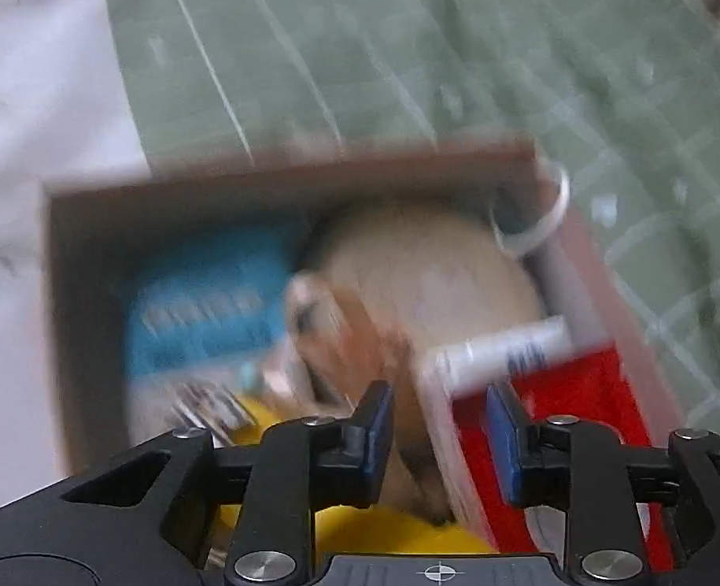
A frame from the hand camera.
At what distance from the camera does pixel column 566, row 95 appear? 344 millimetres
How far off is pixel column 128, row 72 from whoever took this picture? 286 millimetres
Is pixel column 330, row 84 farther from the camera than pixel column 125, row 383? yes
